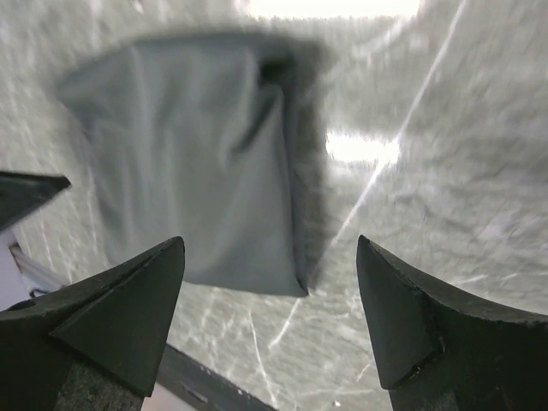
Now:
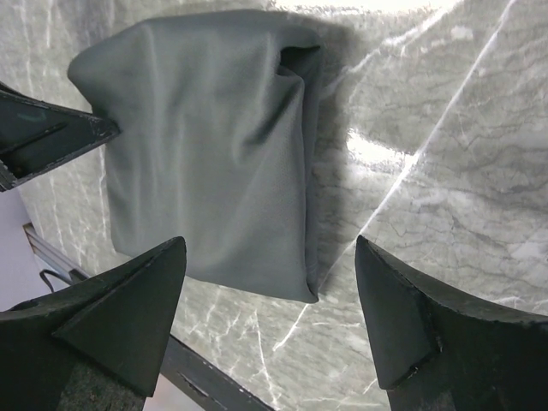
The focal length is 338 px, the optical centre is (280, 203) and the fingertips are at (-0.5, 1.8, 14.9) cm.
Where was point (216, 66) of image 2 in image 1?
[200, 81]
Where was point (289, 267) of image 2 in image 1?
[279, 265]
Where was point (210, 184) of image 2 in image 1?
[200, 191]
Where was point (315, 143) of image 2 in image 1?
[296, 147]
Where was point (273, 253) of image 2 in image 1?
[263, 253]
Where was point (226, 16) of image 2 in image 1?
[208, 37]
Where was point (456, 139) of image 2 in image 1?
[421, 136]
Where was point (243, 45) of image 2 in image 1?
[225, 62]
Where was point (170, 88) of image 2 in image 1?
[158, 103]
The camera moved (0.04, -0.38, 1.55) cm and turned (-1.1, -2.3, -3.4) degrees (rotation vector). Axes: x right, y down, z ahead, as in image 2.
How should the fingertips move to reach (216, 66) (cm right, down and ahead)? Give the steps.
In image 1: (200, 81)
Lens distortion: small
Without the rotation = (200, 81) rotated by (1.1, 2.3, 3.4) degrees = (221, 71)
Disparity in x = 221 - 216 = 5 px, too small to triangulate
Estimated depth ≈ 18.1 cm
Right of the camera = (x - centre x) · depth / focal length = (216 - 280) · 18.1 / 338 = -3.4 cm
Down from the camera = (y - centre y) · depth / focal length = (66 - 203) · 18.1 / 338 = -7.3 cm
From the fingertips = (right, down, depth) - fingertips = (-3.4, -7.3, 18.1) - (-0.5, 1.8, 14.9) = (-2.9, -9.1, 3.2) cm
Is that point where the fingertips would close? no
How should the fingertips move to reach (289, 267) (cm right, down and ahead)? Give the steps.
In image 1: (279, 265)
Lens distortion: small
Without the rotation = (279, 265) rotated by (1.1, 2.3, 3.4) degrees = (289, 259)
Disparity in y = 259 - 267 = -8 px, too small to triangulate
Estimated depth ≈ 21.2 cm
Right of the camera = (x - centre x) · depth / focal length = (289 - 280) · 21.2 / 338 = 0.6 cm
Down from the camera = (y - centre y) · depth / focal length = (267 - 203) · 21.2 / 338 = 4.0 cm
From the fingertips = (right, down, depth) - fingertips = (0.6, 4.0, 21.2) - (-0.5, 1.8, 14.9) = (1.1, 2.2, 6.3) cm
Is that point where the fingertips would close? no
